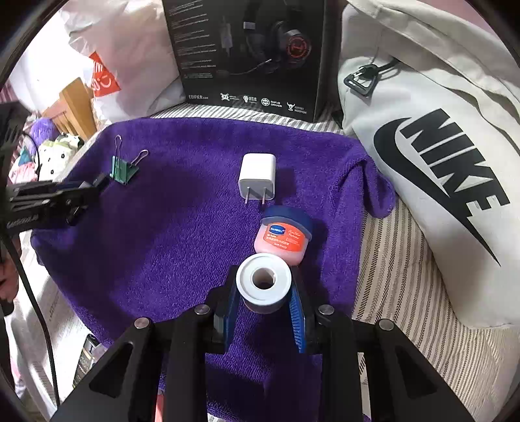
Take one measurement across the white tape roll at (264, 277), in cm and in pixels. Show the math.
Real size: about 2.7 cm
Edges: (237, 272), (287, 293)
Apparent size = sqrt((287 - 237)^2 + (293 - 272)^2) = 54 px
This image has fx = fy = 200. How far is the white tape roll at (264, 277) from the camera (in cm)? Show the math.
Depth = focal length * real size / apparent size = 200 * 2.7 / 54 = 10.0 cm
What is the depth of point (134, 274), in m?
0.13
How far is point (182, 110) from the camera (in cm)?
26.5
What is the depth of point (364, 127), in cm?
15.7
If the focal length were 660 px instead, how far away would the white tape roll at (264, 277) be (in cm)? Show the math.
Depth = focal length * real size / apparent size = 660 * 2.7 / 54 = 33.0 cm
